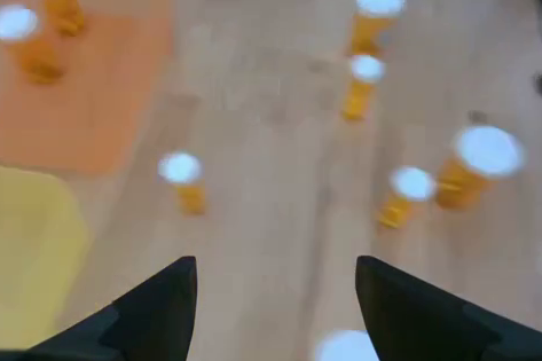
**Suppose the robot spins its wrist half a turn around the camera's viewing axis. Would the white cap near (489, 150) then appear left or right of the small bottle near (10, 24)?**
left

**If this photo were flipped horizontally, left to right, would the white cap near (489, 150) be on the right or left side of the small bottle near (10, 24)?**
left

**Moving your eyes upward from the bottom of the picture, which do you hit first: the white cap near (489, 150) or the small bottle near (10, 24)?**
the white cap

